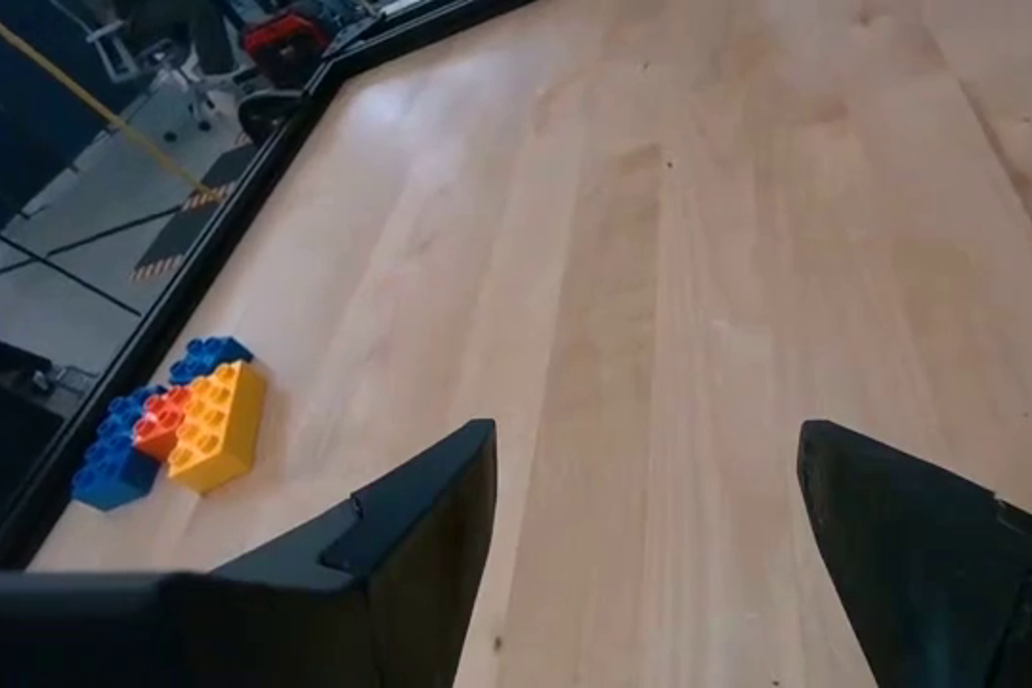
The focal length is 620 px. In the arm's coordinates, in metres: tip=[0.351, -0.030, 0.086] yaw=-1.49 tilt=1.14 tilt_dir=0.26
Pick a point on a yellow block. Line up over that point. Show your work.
Yellow block: pixel (216, 432)
Where the gripper would land: (744, 633)
Offset right in the image ≈ -0.236 m
Offset up in the image ≈ 0.115 m
Image right, in the arm's axes = (cos(yaw), sin(yaw)) = (cos(-1.49), sin(-1.49)) = (0.081, -0.997)
Image up, in the arm's axes = (-sin(yaw), cos(yaw)) = (0.997, 0.081)
Move = offset right × image right + offset up × image up = -0.236 × (0.081, -0.997) + 0.115 × (0.997, 0.081) = (0.096, 0.245) m
Target = tip + move = (0.351, -0.030) + (0.096, 0.245) = (0.447, 0.215) m
Distance to move = √(0.096² + 0.245²) = 0.263 m
Already lined up (within 0.02 m)? 0.263 ≥ 0.02, so no
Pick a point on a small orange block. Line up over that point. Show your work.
Small orange block: pixel (161, 419)
Where the gripper would land: (744, 633)
Offset right in the image ≈ -0.286 m
Offset up in the image ≈ 0.137 m
Image right, in the arm's axes = (cos(yaw), sin(yaw)) = (cos(-1.49), sin(-1.49)) = (0.081, -0.997)
Image up, in the arm's axes = (-sin(yaw), cos(yaw)) = (0.997, 0.081)
Move = offset right × image right + offset up × image up = -0.286 × (0.081, -0.997) + 0.137 × (0.997, 0.081) = (0.113, 0.296) m
Target = tip + move = (0.351, -0.030) + (0.113, 0.296) = (0.464, 0.266) m
Distance to move = √(0.113² + 0.296²) = 0.317 m
Already lined up (within 0.02 m)? 0.317 ≥ 0.02, so no
